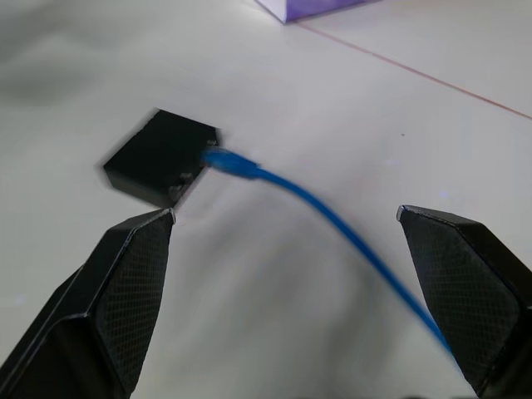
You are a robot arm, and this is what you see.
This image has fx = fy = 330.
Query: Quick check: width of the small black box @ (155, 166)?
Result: 5.6cm
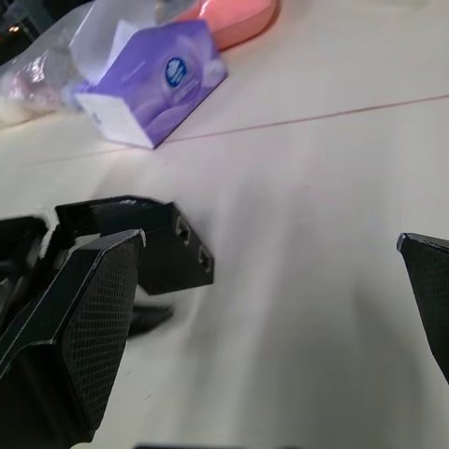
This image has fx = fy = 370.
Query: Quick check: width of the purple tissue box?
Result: 9.1cm
